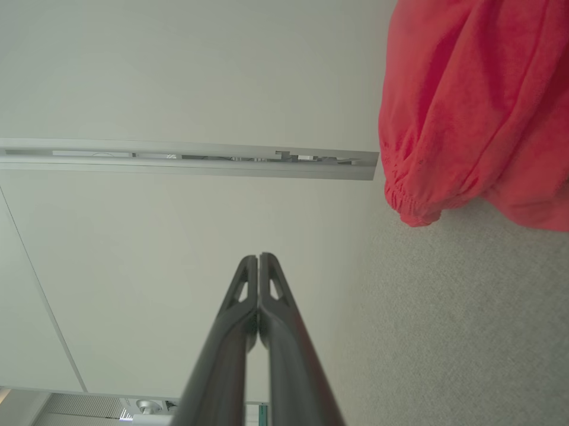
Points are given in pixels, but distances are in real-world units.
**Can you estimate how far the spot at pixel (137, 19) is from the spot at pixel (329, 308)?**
89.6 centimeters.

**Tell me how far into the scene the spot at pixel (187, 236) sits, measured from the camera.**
80.6 centimeters.

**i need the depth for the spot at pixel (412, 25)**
20.5 centimeters.

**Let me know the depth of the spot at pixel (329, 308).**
92.8 centimeters.

